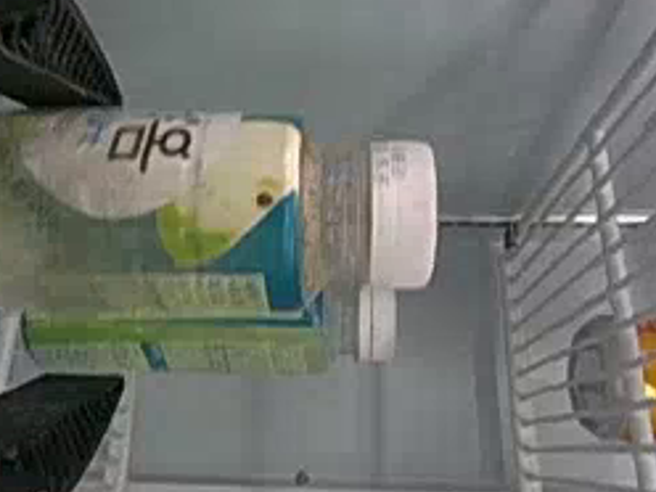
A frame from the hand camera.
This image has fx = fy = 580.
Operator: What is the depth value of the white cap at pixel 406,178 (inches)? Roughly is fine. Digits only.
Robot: 6
